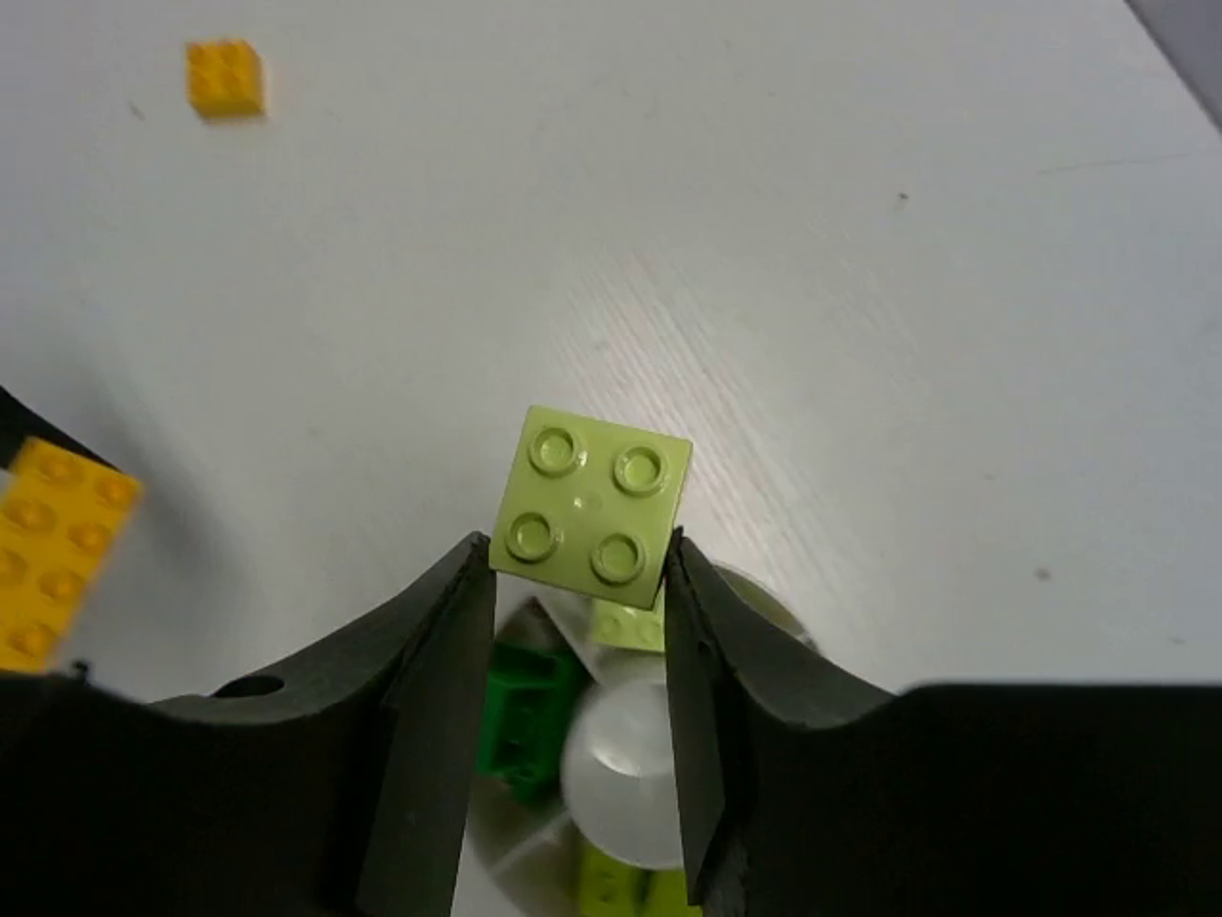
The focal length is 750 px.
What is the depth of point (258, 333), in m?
0.382
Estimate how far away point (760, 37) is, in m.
0.399
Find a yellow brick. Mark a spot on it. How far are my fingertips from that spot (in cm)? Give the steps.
Where the fingertips would meet: pixel (579, 553), depth ≈ 14.9 cm
Yellow brick: pixel (222, 67), depth ≈ 37.5 cm
Ahead = object depth - fingertip depth = 37.5 - 14.9 = 22.6 cm
Right of the fingertips ≈ -19.1 cm
Down from the fingertips ≈ -22.1 cm
Total distance = √(ahead² + right² + down²) = √(22.6² + (-19.1)² + (-22.1)²) = 36.9 cm
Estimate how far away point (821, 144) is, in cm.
39.4
